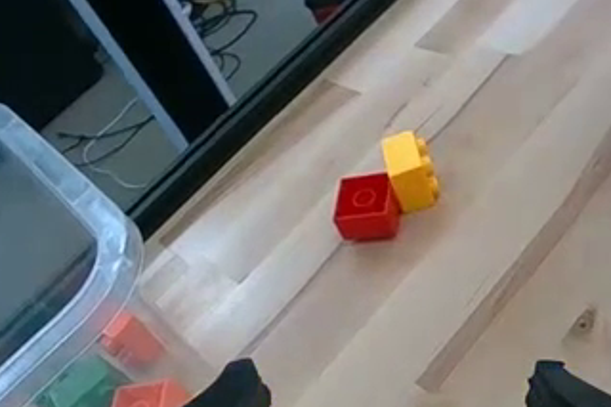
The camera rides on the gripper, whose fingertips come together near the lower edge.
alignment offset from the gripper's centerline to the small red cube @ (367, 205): right: 0.2 centimeters, down: 2.3 centimeters
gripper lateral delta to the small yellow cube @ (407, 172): right: 2.4 centimeters
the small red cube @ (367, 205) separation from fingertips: 24.4 centimeters
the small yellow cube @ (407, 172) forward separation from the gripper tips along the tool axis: 24.0 centimeters
